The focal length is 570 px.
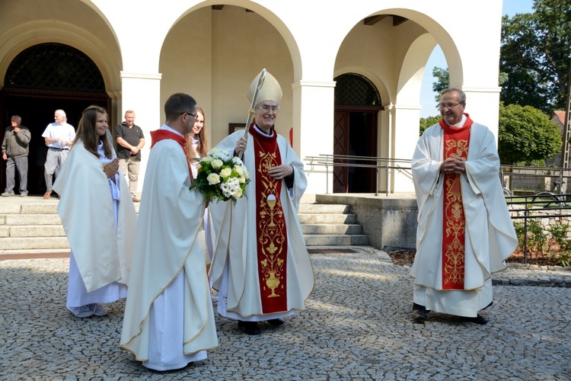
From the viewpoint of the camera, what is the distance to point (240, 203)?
466cm

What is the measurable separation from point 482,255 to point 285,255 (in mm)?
1731

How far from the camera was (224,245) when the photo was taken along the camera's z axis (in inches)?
181

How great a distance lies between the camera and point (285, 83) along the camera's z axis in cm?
1502

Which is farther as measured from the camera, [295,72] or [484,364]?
[295,72]

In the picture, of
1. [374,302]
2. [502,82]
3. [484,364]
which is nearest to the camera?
[484,364]

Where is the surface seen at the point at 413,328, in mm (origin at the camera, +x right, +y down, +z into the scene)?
(1079, 1155, 4797)

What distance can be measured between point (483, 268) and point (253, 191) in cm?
211

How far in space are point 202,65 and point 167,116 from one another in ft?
34.3

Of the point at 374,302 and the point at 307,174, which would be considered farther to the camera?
the point at 307,174

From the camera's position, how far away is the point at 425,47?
50.3ft

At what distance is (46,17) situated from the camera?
1279 cm

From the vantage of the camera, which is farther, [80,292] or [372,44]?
[372,44]

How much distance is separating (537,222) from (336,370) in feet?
20.1

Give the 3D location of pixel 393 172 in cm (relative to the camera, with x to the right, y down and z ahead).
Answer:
(294, -49, 1548)

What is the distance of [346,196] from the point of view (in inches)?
415

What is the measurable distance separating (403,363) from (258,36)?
39.1 ft

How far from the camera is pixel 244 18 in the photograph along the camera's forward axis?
47.2 ft

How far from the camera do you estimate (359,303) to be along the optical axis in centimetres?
560

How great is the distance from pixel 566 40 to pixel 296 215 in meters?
43.7

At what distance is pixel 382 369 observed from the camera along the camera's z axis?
3785mm

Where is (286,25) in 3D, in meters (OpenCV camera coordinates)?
(0.02, -3.43, 11.87)

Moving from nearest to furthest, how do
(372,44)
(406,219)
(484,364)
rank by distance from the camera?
(484,364), (406,219), (372,44)
